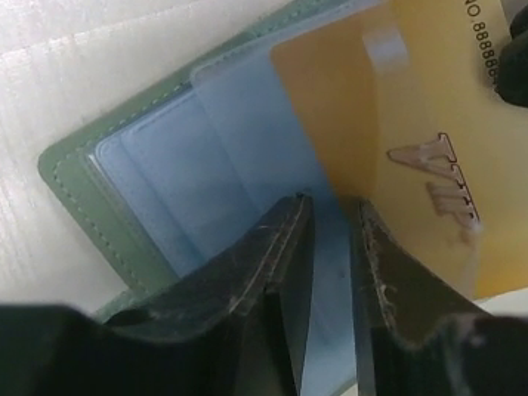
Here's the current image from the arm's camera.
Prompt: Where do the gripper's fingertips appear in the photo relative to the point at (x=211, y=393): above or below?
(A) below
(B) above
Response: B

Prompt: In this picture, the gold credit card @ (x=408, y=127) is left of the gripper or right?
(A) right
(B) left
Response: A

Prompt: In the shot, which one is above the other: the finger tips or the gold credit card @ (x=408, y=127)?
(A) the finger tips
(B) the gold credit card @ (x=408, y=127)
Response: B

